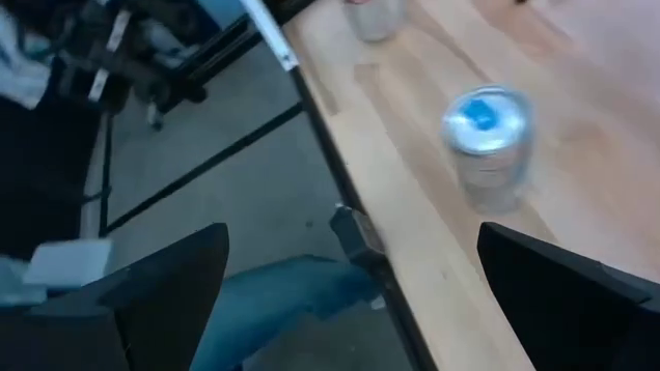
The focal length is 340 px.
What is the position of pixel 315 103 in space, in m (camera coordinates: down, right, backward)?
(-0.117, -0.020, -0.476)

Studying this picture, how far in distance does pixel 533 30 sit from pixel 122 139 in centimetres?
268.6

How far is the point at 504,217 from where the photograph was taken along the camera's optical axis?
0.311 metres

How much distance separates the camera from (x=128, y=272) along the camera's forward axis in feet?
0.235

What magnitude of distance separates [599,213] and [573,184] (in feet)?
0.102

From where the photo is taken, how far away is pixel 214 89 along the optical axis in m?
2.114

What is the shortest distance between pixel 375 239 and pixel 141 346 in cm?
28.2

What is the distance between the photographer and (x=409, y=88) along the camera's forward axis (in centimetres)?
41.3

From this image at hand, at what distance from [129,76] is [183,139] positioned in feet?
5.888

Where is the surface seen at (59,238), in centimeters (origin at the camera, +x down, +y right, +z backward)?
(32.8, -166.0, -204.9)

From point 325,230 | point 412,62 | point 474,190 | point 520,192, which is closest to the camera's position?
point 474,190

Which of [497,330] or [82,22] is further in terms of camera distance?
[82,22]

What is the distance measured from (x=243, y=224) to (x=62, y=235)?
53.22 inches

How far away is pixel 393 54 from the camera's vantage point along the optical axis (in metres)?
0.443

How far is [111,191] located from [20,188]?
45.7 cm

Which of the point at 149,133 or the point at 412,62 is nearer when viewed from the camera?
the point at 412,62

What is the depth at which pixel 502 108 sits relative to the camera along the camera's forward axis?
21.4cm

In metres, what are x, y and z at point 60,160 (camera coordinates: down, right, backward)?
(-0.171, -1.807, -2.238)

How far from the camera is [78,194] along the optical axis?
2252 mm

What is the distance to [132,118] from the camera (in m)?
2.467

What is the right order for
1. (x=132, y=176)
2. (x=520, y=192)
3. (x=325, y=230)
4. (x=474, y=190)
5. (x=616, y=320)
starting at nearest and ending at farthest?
(x=616, y=320), (x=474, y=190), (x=520, y=192), (x=325, y=230), (x=132, y=176)

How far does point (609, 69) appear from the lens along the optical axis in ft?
1.035

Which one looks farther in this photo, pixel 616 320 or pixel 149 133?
pixel 149 133
